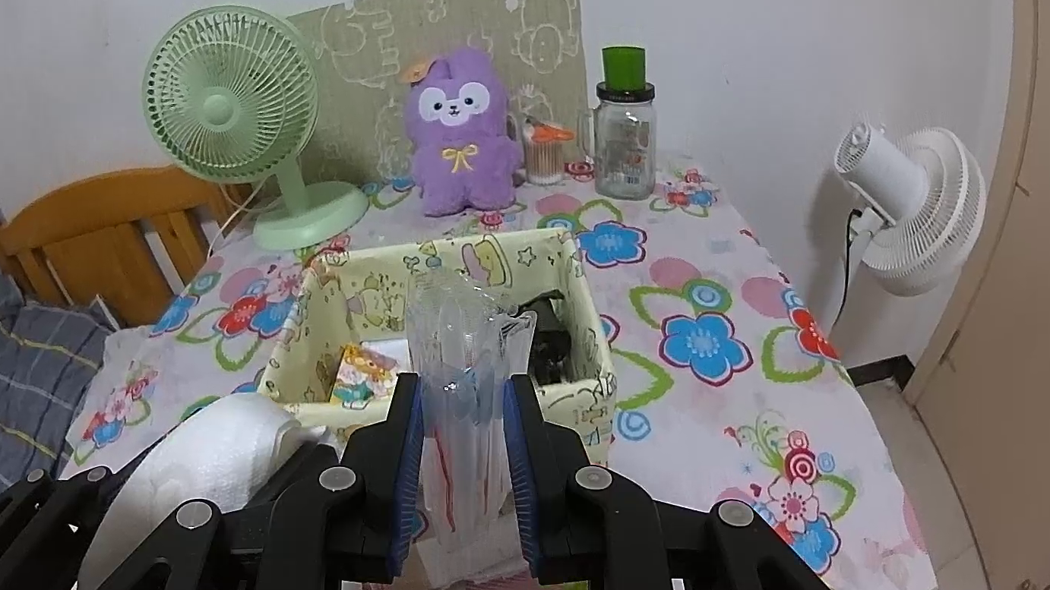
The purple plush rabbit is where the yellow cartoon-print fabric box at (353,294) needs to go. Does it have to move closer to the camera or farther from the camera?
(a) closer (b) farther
b
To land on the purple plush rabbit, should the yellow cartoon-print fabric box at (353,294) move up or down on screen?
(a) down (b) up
b
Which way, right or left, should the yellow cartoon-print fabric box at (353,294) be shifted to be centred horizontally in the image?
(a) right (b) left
a
